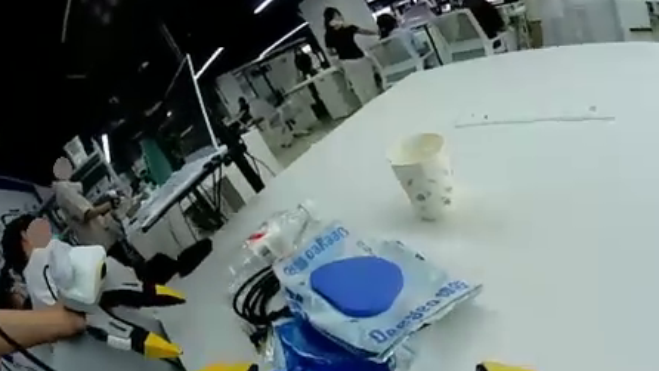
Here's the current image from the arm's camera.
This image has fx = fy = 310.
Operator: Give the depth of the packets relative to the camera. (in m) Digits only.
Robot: 0.24
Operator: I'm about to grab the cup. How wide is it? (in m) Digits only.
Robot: 0.06
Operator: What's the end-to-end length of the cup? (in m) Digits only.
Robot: 0.10
